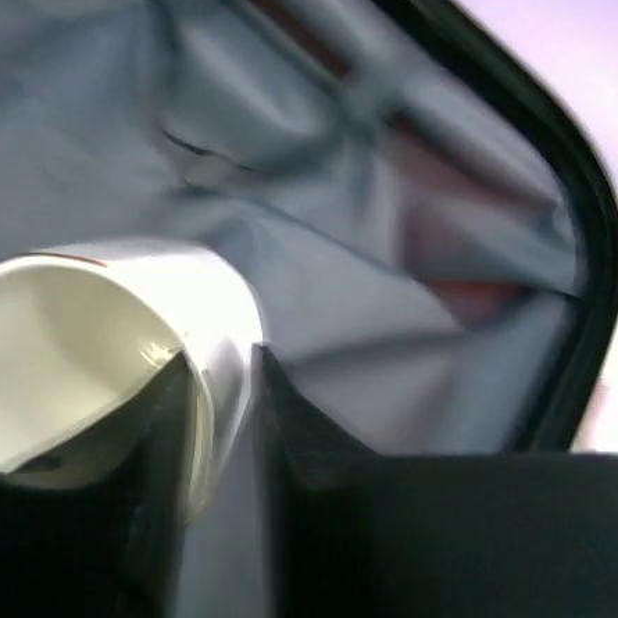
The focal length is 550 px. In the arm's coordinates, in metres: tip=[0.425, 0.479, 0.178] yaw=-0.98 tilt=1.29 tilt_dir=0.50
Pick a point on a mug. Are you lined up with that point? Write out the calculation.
Mug: pixel (43, 340)
Going straight down, the gripper lands at: (223, 359)
Offset right in the image ≈ -0.048 m
Offset up in the image ≈ 0.008 m
Image right, in the arm's axes = (cos(yaw), sin(yaw)) = (cos(-0.98), sin(-0.98)) = (0.557, -0.830)
Image up, in the arm's axes = (-sin(yaw), cos(yaw)) = (0.830, 0.557)
Move = offset right · image right + offset up · image up = -0.048 · (0.557, -0.830) + 0.008 · (0.830, 0.557) = (-0.020, 0.044) m
New position = tip + move = (0.425, 0.479) + (-0.020, 0.044) = (0.405, 0.523) m
Length of the move = √((-0.020)² + 0.044²) = 0.048 m
Lined up (within 0.02 m)? 0.048 ≥ 0.02, so no
